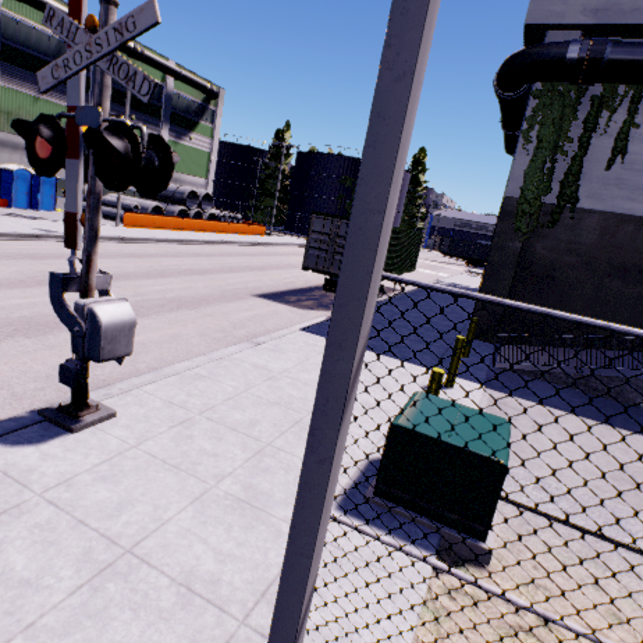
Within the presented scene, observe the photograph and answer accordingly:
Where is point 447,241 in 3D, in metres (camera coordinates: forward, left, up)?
(64.34, -18.04, 11.60)

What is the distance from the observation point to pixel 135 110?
130 feet

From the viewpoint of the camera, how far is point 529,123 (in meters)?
14.2

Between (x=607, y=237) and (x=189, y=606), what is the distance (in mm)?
15465

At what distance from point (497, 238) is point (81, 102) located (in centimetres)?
1320

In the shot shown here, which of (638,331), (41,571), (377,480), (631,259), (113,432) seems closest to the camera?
(638,331)

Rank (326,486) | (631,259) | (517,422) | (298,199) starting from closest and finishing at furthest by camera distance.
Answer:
(326,486) → (517,422) → (631,259) → (298,199)

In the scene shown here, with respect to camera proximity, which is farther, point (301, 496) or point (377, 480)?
point (377, 480)

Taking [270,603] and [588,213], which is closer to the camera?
[270,603]

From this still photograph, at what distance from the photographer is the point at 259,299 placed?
16.9m

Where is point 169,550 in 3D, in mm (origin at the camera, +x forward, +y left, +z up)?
(4154, 1420, -2120)

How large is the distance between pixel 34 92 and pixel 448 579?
3980 cm

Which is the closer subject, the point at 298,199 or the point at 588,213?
the point at 588,213

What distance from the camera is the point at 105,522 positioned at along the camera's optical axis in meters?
4.32

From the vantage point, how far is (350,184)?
63.9 metres

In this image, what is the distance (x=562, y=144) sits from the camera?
13891 millimetres

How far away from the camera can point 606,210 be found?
1417cm

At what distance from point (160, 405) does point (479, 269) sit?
2348 inches

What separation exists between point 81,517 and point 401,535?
3.32 metres

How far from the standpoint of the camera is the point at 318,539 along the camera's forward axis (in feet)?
8.60

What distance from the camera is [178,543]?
14.0 ft

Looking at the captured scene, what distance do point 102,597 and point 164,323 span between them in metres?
8.82

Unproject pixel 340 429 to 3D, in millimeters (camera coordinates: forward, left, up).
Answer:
(2445, -99, -585)
